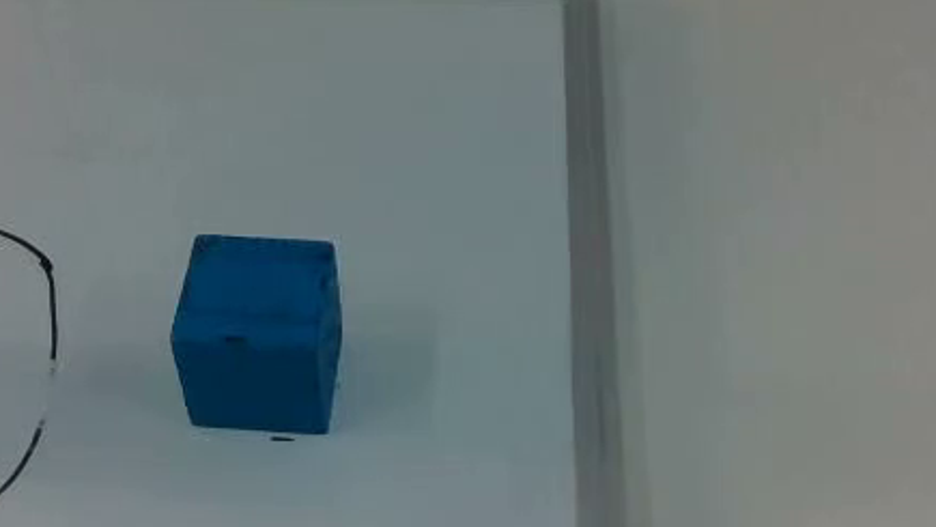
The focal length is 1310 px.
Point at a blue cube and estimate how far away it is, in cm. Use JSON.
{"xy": [257, 321], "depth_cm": 42.9}
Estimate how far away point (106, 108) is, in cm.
58.2
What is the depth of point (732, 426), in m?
0.464
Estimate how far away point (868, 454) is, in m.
0.454
